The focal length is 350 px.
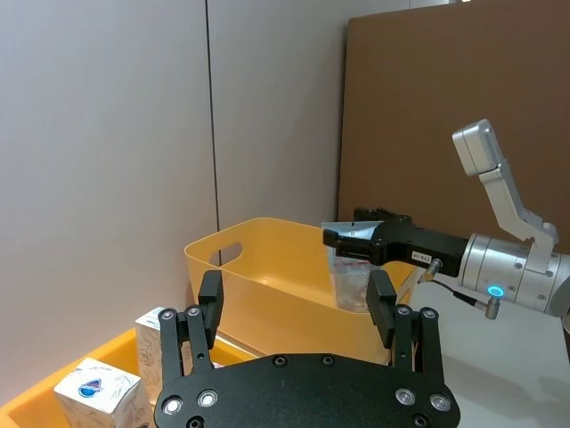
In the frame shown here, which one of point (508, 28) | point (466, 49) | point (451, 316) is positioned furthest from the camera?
point (466, 49)

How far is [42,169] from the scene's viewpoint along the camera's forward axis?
1.137ft

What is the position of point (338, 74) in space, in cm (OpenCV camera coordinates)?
(13.2, -34.0, 84.1)

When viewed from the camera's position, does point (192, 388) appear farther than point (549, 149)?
No

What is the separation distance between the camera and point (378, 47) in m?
0.78

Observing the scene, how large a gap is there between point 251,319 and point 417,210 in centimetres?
53.9

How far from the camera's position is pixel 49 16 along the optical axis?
328 mm

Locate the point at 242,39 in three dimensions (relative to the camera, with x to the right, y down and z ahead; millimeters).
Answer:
(-66, -279, 553)

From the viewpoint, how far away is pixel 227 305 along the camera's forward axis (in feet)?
1.52

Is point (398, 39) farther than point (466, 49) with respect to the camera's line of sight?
Yes

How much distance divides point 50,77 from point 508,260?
1.535 ft

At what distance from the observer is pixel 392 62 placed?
2.526 feet

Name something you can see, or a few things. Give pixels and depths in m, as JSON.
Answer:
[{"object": "tube", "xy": [352, 281], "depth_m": 0.440}]

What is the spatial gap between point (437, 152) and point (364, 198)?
21.0 cm

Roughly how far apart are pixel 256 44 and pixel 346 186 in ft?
1.48

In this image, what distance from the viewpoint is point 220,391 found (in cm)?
11.1

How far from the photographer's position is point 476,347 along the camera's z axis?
0.49m

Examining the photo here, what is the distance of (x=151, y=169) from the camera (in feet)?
1.50
